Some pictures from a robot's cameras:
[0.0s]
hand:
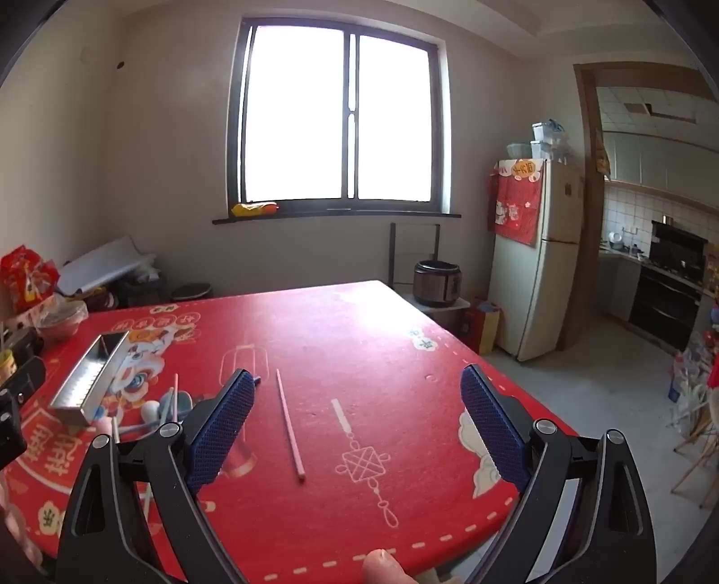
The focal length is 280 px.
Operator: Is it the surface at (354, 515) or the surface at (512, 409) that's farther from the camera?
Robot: The surface at (354, 515).
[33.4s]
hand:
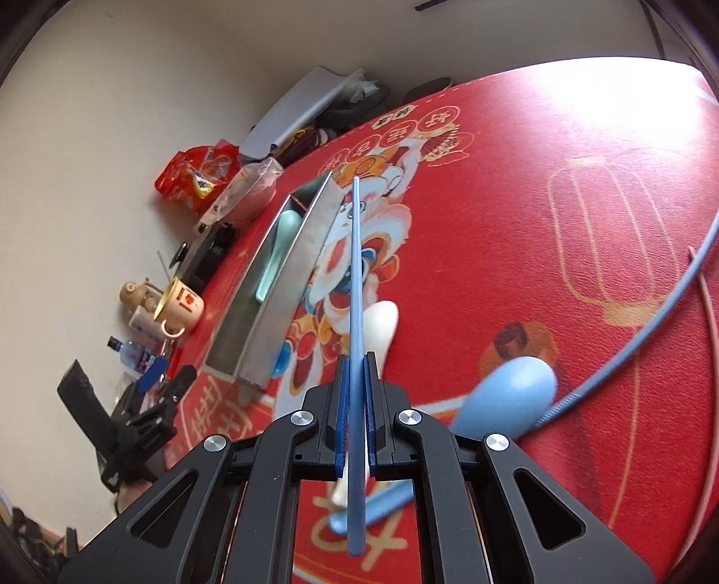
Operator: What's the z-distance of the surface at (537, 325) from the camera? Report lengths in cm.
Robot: Around 13.0 cm.
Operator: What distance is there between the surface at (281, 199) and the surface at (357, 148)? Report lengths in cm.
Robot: Around 19.7 cm.
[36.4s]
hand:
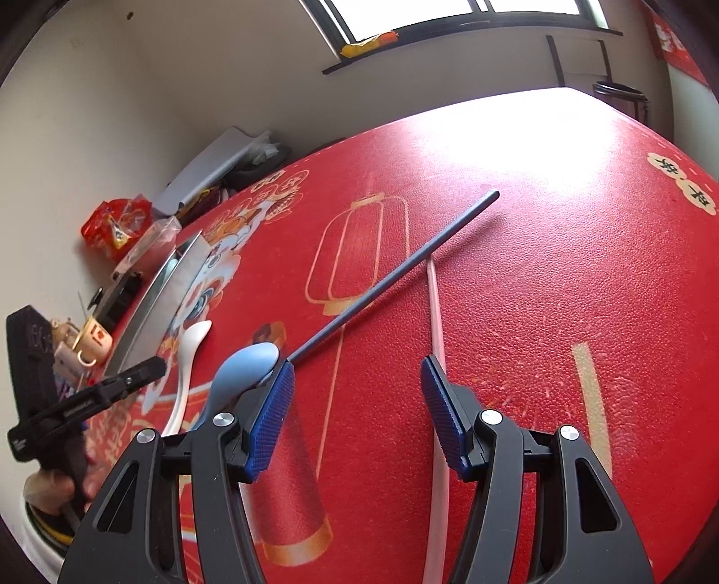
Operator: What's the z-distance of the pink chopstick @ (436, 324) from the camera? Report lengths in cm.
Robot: Around 14.3 cm.
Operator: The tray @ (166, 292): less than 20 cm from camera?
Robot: No.
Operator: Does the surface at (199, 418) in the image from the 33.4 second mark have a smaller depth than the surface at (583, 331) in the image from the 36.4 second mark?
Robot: No.
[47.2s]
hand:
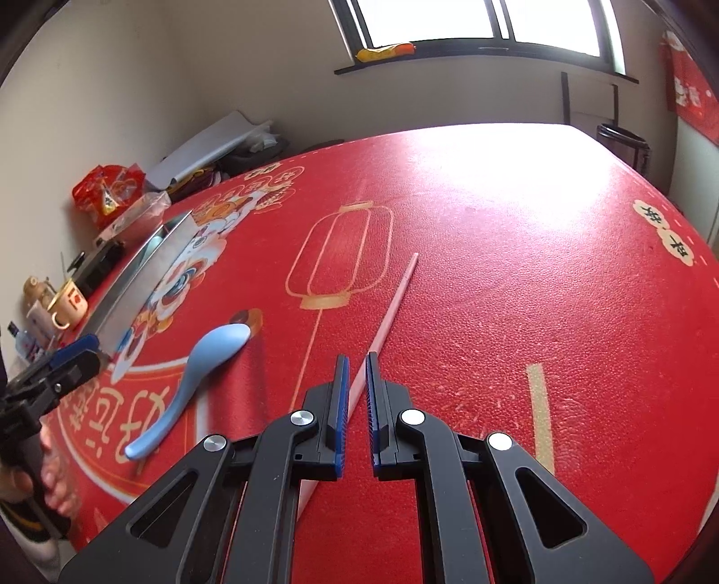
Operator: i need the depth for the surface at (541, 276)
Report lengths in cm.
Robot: Around 16.0 cm.
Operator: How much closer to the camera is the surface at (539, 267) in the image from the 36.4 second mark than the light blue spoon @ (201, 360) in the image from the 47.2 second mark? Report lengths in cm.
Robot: 3.6 cm.
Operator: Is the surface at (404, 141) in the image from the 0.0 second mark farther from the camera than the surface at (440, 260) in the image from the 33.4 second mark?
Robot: Yes.
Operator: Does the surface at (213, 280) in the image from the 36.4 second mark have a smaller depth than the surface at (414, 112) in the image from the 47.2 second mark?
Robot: Yes.
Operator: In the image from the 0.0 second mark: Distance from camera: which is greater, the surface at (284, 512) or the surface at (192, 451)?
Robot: The surface at (284, 512).
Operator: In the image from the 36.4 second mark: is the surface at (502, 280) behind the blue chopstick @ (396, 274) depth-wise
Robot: No.
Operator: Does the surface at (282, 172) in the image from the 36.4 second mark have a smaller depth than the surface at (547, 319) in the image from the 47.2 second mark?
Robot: No.
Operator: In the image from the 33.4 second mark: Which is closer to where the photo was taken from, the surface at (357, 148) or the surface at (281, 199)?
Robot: The surface at (357, 148).
